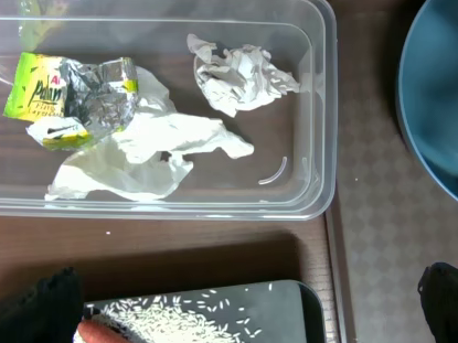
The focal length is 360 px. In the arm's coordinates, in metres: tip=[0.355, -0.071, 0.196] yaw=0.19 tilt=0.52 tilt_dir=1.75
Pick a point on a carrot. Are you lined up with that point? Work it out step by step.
Carrot: pixel (103, 339)
Spot straight below the gripper: (245, 213)
Gap right in the image ≈ -0.112 m
Gap up in the image ≈ -0.099 m
Image right, in the arm's axes = (cos(yaw), sin(yaw)) = (cos(0.19), sin(0.19)) = (0.982, 0.189)
Image up, in the arm's axes = (-sin(yaw), cos(yaw)) = (-0.189, 0.982)
Move = gap right × image right + gap up × image up = -0.112 × (0.982, 0.189) + (-0.099) × (-0.189, 0.982) = (-0.091, -0.118) m
New position = tip + move = (0.355, -0.071) + (-0.091, -0.118) = (0.264, -0.189) m
Length of the move = √((-0.091)² + (-0.118)²) = 0.149 m
Lined up (within 0.02 m)? 0.149 ≥ 0.02, so no
